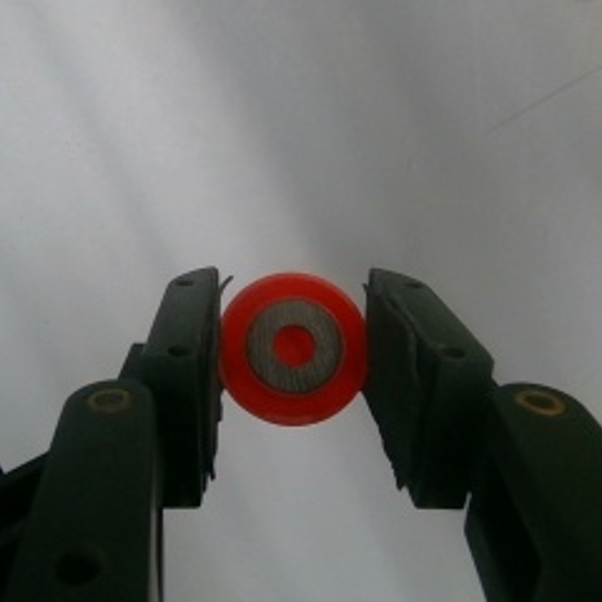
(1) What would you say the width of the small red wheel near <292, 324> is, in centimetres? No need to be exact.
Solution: approximately 2 cm
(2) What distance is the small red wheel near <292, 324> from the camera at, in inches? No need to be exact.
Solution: approximately 3 in
